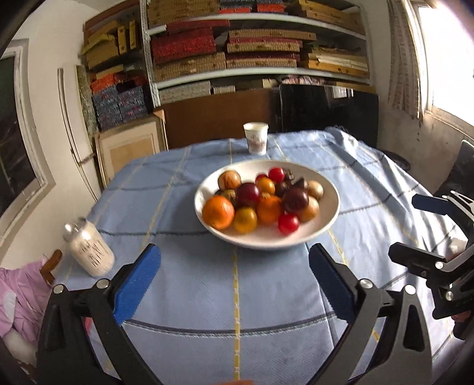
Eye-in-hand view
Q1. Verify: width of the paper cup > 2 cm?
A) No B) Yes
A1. B)

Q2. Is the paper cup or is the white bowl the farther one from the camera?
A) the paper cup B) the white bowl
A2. A)

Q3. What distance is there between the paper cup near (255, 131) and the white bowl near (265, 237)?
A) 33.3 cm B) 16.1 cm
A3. A)

